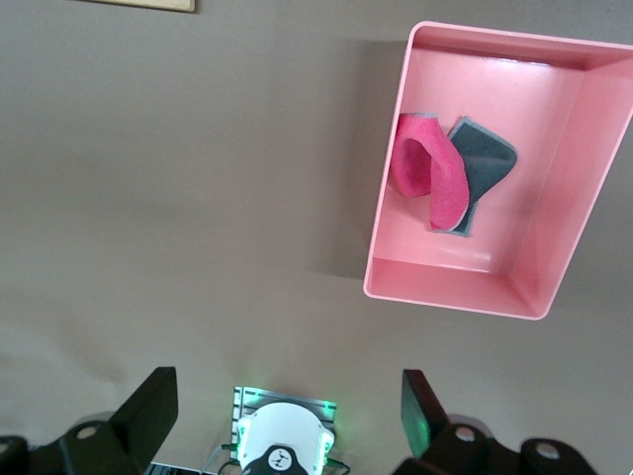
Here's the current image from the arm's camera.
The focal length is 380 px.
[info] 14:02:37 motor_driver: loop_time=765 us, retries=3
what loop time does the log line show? the loop time is 765 us.
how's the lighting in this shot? it's fairly even and soft, with some gentle shadows on the surface.
Which is at less depth: the surface at (273, 347) or the bin at (445, 293)? the bin at (445, 293)
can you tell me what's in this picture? a plain grey surface with an open container holding two folded cloths, one pink and one dark grey-blue, and some robot gripper parts along the bottom edge.
Looking at this photo, would you say the surface at (425, 276) is nearer to the camera than the cloth at (434, 183)? Return a boolean. false
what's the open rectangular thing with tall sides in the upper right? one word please bin
What is the depth value of the surface at (519, 342)? 0.626 m
